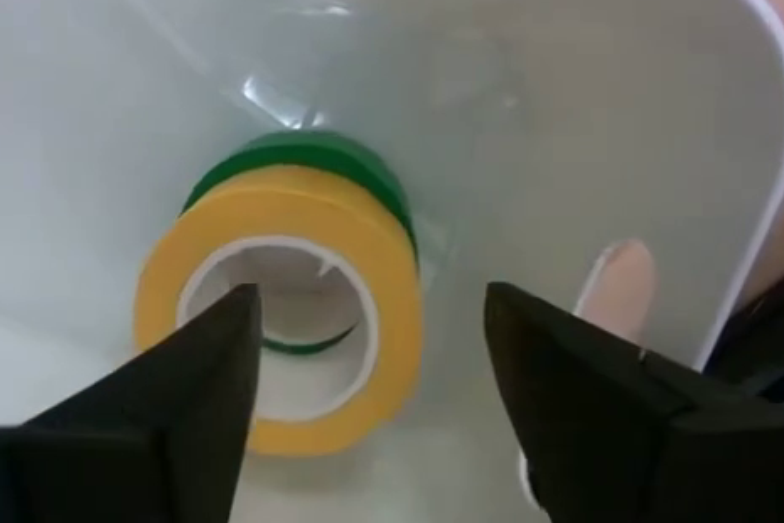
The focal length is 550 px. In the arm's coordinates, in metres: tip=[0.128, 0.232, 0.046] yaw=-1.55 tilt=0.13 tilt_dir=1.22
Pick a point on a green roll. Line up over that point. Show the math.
Green roll: pixel (346, 156)
Where the gripper would land: (386, 311)
Error right in the image ≈ -0.012 m
Error up in the image ≈ 0.026 m
Image right, in the arm's axes = (cos(yaw), sin(yaw)) = (cos(-1.55), sin(-1.55)) = (0.021, -1.000)
Image up, in the arm's axes = (-sin(yaw), cos(yaw)) = (1.000, 0.021)
Move = error right · image right + error up · image up = -0.012 · (0.021, -1.000) + 0.026 · (1.000, 0.021) = (0.026, 0.013) m
Goal = tip + move = (0.128, 0.232) + (0.026, 0.013) = (0.154, 0.245) m
Distance to move = √(0.026² + 0.013²) = 0.029 m
Lined up already (within 0.02 m)? 0.029 ≥ 0.02, so no
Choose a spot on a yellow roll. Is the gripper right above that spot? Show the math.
Yellow roll: pixel (279, 307)
Where the gripper would land: (386, 311)
Error right in the image ≈ -0.032 m
Error up in the image ≈ -0.021 m
Image right, in the arm's axes = (cos(yaw), sin(yaw)) = (cos(-1.55), sin(-1.55)) = (0.021, -1.000)
Image up, in the arm's axes = (-sin(yaw), cos(yaw)) = (1.000, 0.021)
Move = error right · image right + error up · image up = -0.032 · (0.021, -1.000) + (-0.021) · (1.000, 0.021) = (-0.022, 0.032) m
Goal = tip + move = (0.128, 0.232) + (-0.022, 0.032) = (0.106, 0.264) m
Distance to move = √((-0.022)² + 0.032²) = 0.039 m
Lined up (within 0.02 m)? 0.039 ≥ 0.02, so no
